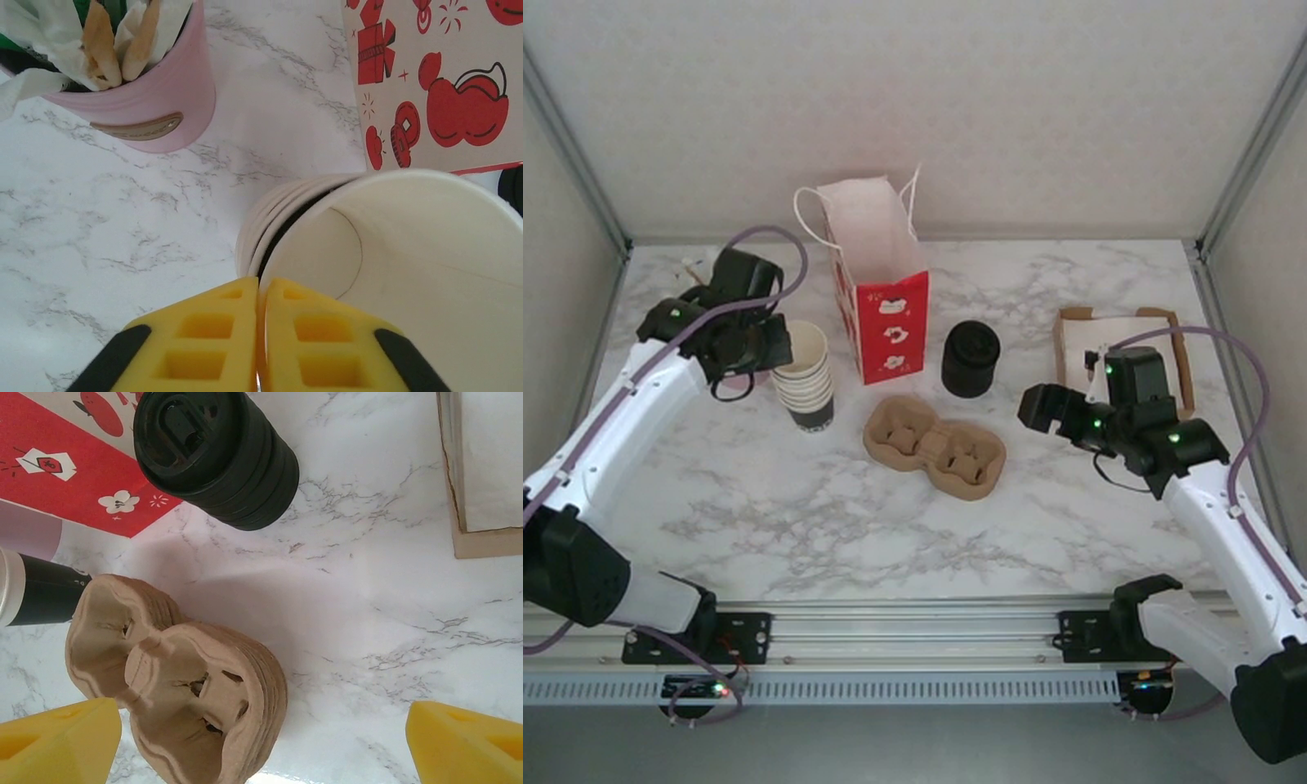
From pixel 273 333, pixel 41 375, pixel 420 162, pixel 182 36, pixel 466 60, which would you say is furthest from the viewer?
pixel 41 375

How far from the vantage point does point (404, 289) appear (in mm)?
141

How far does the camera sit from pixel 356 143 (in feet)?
1.022

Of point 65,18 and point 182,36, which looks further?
point 182,36

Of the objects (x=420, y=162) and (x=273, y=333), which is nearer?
(x=273, y=333)

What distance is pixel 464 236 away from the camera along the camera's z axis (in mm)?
108

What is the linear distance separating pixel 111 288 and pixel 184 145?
14.4cm

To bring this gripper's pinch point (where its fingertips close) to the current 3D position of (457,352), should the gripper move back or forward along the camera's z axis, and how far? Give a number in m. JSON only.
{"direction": "forward", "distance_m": 0.019}

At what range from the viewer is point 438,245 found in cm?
12.1

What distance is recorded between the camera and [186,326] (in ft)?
0.226

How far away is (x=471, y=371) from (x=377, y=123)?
214mm

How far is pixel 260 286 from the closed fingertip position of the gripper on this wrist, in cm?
1.2

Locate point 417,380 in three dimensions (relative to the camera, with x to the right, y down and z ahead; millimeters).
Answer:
(25, 29, 50)

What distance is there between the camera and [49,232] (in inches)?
11.10

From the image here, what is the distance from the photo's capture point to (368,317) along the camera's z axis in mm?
68

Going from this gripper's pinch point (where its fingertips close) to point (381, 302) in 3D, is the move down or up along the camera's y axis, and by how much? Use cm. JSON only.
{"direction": "down", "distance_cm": 2.2}

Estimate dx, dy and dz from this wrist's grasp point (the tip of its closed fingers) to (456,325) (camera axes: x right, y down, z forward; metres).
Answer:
(0.071, 0.019, 0.022)

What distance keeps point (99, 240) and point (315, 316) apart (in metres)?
0.267

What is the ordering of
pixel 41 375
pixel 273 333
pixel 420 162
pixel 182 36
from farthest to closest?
pixel 41 375 → pixel 420 162 → pixel 182 36 → pixel 273 333

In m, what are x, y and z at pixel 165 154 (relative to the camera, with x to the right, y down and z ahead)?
(-0.087, -0.037, 0.294)

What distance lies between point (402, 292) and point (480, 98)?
4.39 inches

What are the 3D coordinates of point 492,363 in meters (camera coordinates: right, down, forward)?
(0.076, 0.055, 0.104)

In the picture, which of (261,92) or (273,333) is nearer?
(273,333)

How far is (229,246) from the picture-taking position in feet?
0.971

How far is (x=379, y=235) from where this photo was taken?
15.4 centimetres

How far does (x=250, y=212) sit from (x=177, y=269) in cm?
8.5

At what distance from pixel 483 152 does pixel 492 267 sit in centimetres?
9.5
